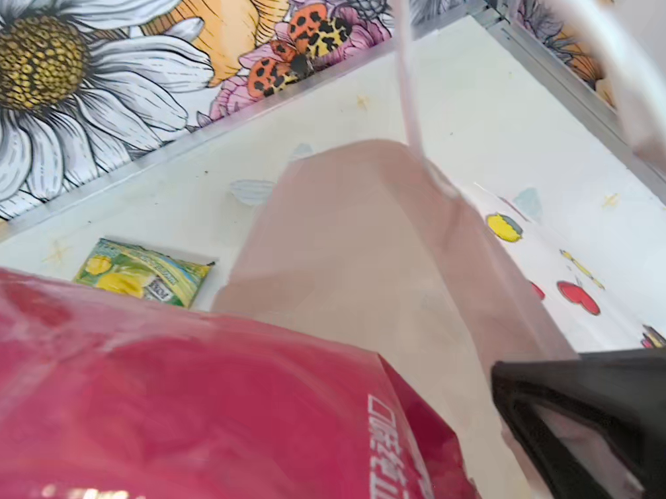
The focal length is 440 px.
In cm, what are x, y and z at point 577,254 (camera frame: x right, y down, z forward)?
(24.9, 0.4, 42.6)

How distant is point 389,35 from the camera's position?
636 millimetres

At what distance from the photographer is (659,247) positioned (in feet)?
1.364

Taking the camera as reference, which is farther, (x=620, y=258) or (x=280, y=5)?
(x=280, y=5)

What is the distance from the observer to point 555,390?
11.1 centimetres

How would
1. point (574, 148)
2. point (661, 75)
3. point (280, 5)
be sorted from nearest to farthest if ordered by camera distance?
1. point (661, 75)
2. point (574, 148)
3. point (280, 5)

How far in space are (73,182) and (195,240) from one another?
0.625 feet

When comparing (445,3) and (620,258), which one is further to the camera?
(445,3)

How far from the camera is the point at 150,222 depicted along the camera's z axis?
525 millimetres

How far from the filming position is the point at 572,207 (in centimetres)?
45.2

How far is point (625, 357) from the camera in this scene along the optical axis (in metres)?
0.104

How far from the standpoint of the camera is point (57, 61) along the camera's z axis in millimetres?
478

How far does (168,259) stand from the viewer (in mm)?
477

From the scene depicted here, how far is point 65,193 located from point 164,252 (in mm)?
167

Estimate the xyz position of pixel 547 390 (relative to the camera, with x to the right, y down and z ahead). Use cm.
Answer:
(5.9, 3.6, 11.5)

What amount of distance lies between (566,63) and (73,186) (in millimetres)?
661

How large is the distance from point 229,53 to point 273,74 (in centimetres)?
6.5
